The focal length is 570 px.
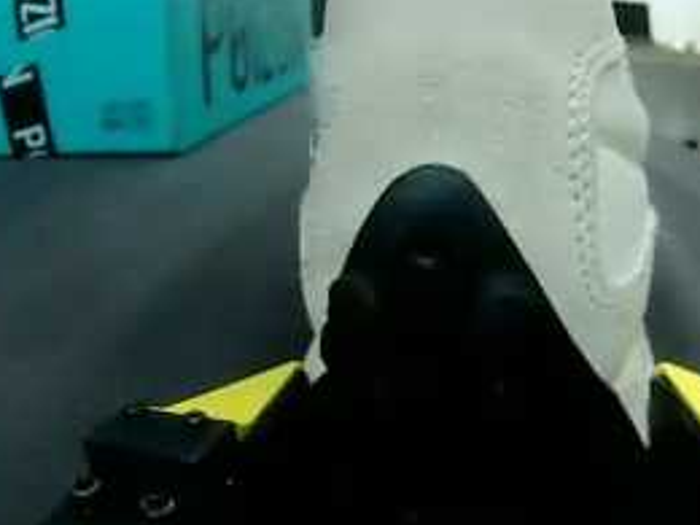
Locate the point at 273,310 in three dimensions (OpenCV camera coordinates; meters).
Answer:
(-0.027, 0.017, 0.199)

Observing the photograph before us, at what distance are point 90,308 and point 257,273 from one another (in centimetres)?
7.0

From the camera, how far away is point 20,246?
0.259 meters

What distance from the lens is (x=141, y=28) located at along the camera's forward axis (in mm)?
374

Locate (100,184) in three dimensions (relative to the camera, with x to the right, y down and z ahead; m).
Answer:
(-0.168, -0.045, 0.352)

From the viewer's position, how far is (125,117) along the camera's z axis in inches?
15.99

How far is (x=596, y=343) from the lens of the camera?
99 mm

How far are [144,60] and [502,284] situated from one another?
0.382 m

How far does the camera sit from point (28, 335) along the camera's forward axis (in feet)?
0.601

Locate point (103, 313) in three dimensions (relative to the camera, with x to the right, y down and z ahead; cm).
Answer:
(-9.3, 2.1, 19.9)

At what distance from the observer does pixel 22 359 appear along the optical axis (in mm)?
169

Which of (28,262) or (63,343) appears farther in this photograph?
(28,262)

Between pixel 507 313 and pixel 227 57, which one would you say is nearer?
pixel 507 313

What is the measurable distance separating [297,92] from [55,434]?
598mm

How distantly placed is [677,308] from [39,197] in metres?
0.359

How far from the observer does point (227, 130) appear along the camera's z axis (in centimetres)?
49.4

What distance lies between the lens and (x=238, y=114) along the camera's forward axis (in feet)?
1.693

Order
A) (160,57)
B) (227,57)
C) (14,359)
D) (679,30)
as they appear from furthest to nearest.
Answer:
(679,30) → (227,57) → (160,57) → (14,359)

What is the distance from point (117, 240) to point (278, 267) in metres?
0.092

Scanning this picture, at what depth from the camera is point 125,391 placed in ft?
0.515

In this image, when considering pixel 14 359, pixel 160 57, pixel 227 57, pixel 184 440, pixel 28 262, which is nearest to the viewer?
pixel 184 440

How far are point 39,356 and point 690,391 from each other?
186 mm

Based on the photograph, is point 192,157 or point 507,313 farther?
point 192,157
